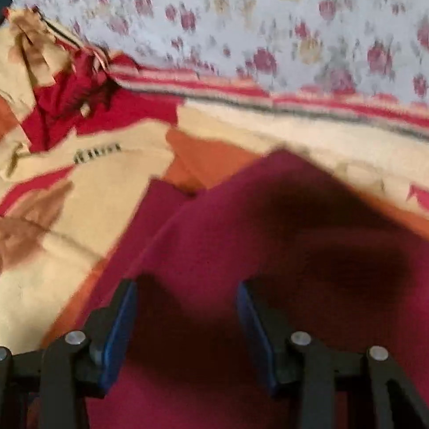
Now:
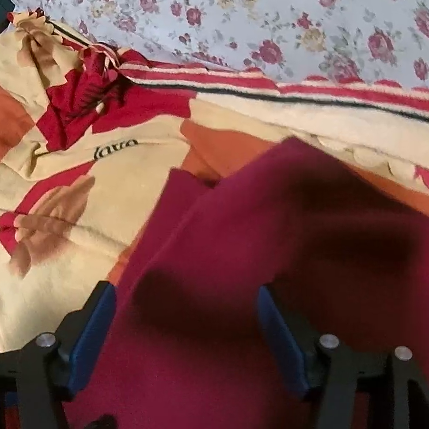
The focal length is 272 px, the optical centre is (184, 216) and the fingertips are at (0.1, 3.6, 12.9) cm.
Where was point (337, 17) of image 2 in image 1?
[336, 28]
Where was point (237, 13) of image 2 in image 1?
[233, 20]
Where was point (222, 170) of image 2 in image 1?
[206, 181]
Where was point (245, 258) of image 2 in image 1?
[226, 272]
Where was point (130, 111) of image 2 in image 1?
[116, 116]
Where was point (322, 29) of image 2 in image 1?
[320, 39]
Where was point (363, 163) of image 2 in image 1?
[356, 179]
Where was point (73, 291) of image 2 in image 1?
[43, 301]
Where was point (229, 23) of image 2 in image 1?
[223, 30]
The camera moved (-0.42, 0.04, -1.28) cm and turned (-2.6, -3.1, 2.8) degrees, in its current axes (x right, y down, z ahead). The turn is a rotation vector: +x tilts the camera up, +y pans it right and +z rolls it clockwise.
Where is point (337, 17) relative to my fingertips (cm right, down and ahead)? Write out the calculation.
In image 1: (336, 28)
Lens distortion: too large to triangulate
Depth by eye ≈ 16.2 cm
Right of the camera ≈ 13.5 cm
Down from the camera ≈ -17.6 cm
Offset = (right, down, depth) - fingertips = (13.5, -17.6, 16.2) - (0.1, 3.6, 12.9) = (13.4, -21.2, 3.3) cm
Is that point where the fingertips would close? no
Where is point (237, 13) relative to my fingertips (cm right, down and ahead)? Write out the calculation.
In image 1: (233, 20)
Lens distortion: too large to triangulate
Depth by eye ≈ 21.2 cm
Right of the camera ≈ 5.3 cm
Down from the camera ≈ -20.3 cm
Offset = (right, down, depth) - fingertips = (5.3, -20.3, 21.2) - (0.1, 3.6, 12.9) = (5.2, -23.9, 8.3) cm
Is that point where the fingertips would close? no
